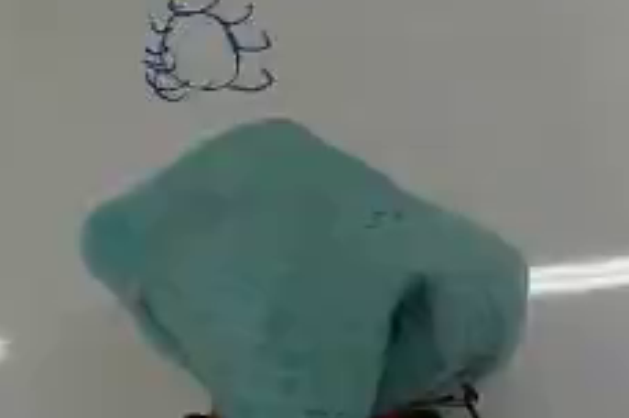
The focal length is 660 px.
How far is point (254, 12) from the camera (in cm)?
39.7
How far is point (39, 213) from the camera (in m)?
0.34
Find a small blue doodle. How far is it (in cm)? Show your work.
Position in the image: (201, 50)
Edge pixels: (147, 45), (262, 33)
Size in the image = √((262 - 147)² + (45 - 33)²) = 116 px
Real size ≈ 6.9 cm
Distance from the camera = focal length × real size / size in the image = 660 × 6.9 / 116 = 39.3 cm
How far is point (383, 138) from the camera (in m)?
0.35
